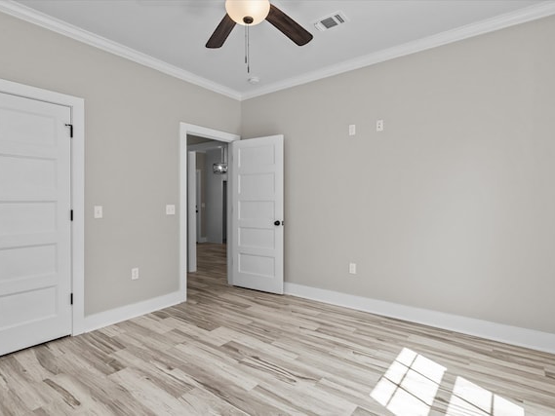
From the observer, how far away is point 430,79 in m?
3.11

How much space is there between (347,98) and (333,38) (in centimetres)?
76

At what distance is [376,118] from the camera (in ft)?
11.3

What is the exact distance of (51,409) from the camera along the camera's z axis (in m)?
1.87

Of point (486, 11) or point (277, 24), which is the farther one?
point (486, 11)

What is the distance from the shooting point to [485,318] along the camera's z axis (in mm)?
2855

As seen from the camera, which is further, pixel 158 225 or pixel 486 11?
pixel 158 225

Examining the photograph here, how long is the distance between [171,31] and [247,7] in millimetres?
1344

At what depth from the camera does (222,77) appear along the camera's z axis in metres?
3.98

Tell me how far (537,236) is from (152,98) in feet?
13.0

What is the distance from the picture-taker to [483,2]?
2.51m

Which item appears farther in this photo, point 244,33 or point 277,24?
point 244,33

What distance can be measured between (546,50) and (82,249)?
4386mm

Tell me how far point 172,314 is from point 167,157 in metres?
1.79

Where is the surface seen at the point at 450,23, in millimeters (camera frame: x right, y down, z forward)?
(1545, -1652, 2812)

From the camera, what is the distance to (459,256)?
2.97 m

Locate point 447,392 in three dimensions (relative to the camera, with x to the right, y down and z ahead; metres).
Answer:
(1.11, 1.21, 2.06)

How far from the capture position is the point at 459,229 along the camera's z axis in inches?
117

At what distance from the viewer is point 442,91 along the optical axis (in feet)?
10.00

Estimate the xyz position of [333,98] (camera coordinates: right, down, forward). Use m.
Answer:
(0.67, -1.31, 3.76)

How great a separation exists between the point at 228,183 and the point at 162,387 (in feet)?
9.88

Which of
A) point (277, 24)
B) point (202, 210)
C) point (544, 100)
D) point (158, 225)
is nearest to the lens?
point (277, 24)

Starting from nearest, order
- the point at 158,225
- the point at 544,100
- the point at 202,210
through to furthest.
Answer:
1. the point at 544,100
2. the point at 158,225
3. the point at 202,210
